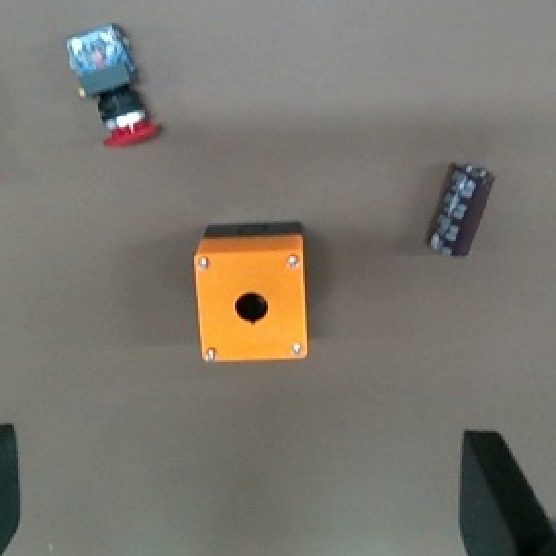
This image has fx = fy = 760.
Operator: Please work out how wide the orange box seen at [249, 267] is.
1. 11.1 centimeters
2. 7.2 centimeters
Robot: 2
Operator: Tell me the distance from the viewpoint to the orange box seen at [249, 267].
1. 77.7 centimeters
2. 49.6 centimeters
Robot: 2
